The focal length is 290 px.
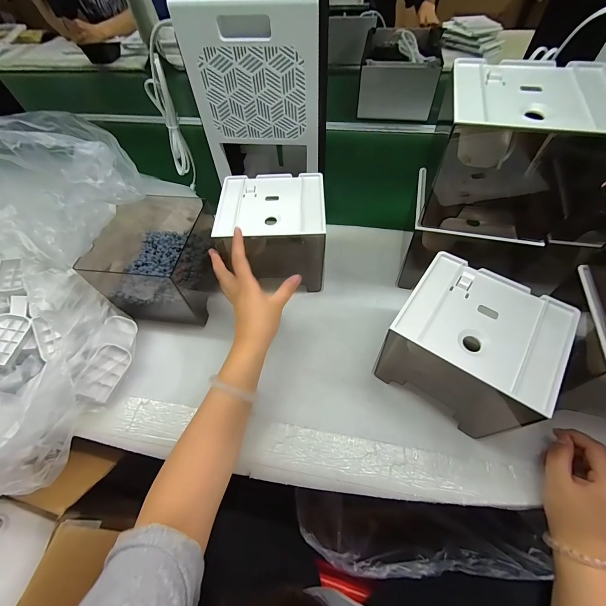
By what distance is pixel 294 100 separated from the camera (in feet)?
1.528

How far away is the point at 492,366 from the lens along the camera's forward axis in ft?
0.965

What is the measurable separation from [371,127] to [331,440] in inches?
34.60

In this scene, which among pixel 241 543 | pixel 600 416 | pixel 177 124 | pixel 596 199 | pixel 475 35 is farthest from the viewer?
pixel 475 35

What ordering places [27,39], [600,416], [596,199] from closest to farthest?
[596,199] < [600,416] < [27,39]

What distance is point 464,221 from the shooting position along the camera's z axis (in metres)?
0.413

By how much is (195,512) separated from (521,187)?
0.586 meters

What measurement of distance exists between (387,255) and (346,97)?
3.302 ft

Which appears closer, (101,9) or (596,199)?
(596,199)

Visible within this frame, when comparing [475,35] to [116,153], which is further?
[475,35]

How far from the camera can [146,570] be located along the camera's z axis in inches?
9.16

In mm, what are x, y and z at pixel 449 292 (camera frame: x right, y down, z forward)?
(171, -12, 343)

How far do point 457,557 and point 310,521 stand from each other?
25.0 cm

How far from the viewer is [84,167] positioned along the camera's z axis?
0.401 m

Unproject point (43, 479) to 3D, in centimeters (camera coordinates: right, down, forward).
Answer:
(-31.3, 21.3, 35.4)

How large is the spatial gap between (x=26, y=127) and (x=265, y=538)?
2.293 feet

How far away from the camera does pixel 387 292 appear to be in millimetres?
506

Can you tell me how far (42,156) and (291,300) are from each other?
1.268ft

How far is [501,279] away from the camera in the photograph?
349 millimetres

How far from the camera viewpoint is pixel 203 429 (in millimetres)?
330

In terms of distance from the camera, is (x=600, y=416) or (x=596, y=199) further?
(x=600, y=416)

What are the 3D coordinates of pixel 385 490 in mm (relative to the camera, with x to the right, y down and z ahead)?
(100, 228, 357)

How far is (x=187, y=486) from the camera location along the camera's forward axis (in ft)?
1.011
